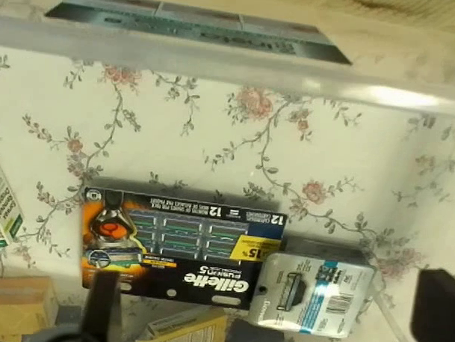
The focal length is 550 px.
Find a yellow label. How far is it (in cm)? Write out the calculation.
Pixel: (255, 247)
Endpoints: (235, 246), (275, 251)
Size in the image = sqrt((275 - 235)^2 + (251 - 246)^2) = 40 px
Actual size ≈ 4.0 cm
Distance from the camera = focal length * actual size / size in the image = 550 * 4.0 / 40 = 55.0 cm
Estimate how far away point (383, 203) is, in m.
0.530
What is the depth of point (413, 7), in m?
0.405
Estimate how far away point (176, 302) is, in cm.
61.0
